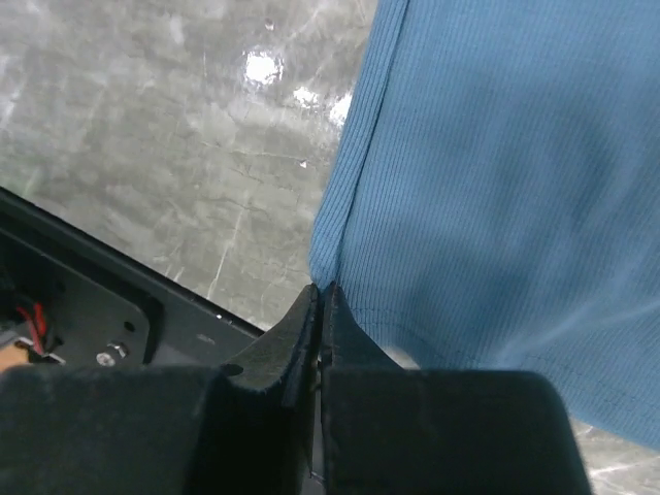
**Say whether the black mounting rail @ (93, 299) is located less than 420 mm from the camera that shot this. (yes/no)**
yes

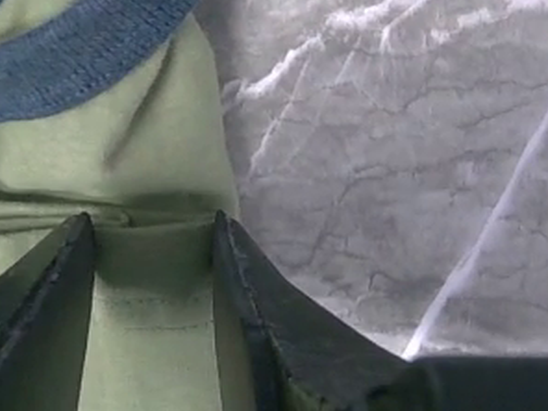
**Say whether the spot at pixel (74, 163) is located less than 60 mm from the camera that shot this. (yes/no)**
no

